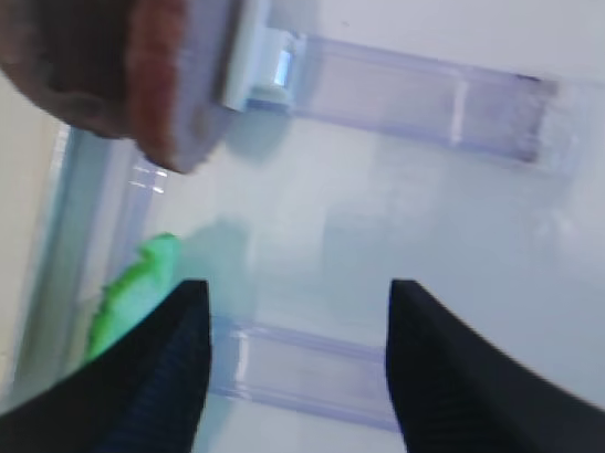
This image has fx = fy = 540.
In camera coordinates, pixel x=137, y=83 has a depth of 13 centimetres.
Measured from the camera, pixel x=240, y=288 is 23 centimetres away.
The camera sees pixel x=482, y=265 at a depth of 23 centimetres.
